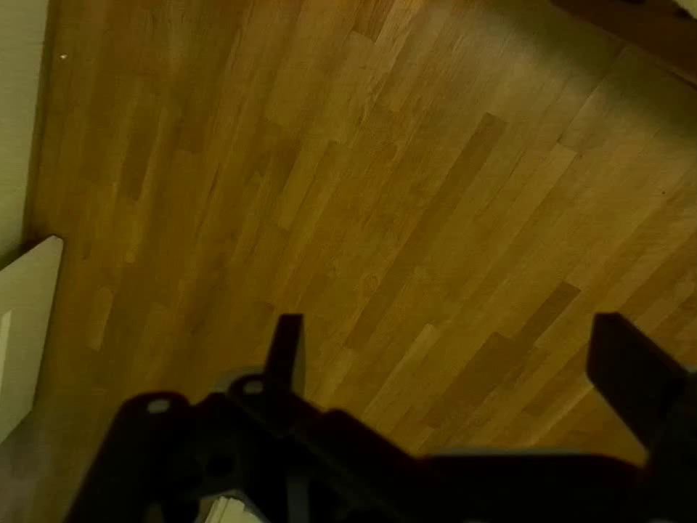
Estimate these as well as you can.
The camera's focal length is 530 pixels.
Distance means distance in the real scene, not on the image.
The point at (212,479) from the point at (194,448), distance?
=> Roughly 0.4 in in a straight line.
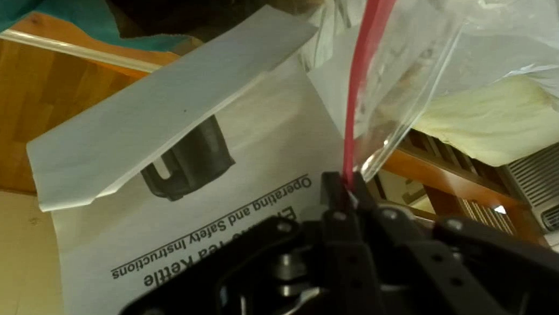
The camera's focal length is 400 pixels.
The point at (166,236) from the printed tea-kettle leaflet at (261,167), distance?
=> Roughly 2.0 in in a straight line.
